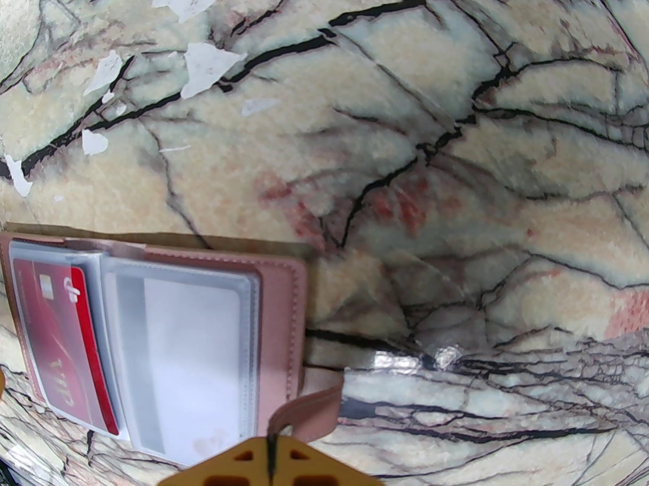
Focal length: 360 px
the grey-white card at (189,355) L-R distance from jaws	3.2 centimeters to the left
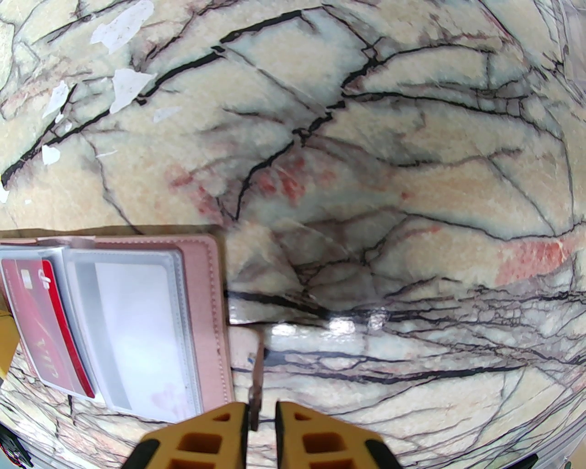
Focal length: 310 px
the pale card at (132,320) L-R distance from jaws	6.0 centimeters to the left
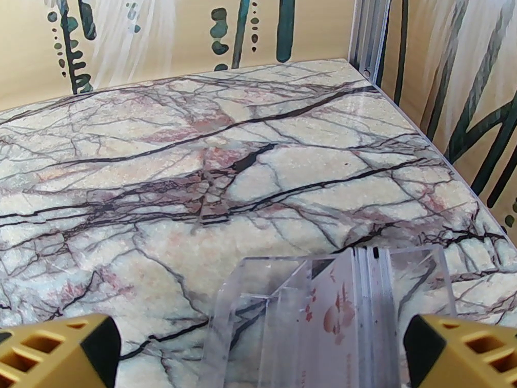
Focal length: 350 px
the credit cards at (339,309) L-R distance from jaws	2.8 centimeters to the right
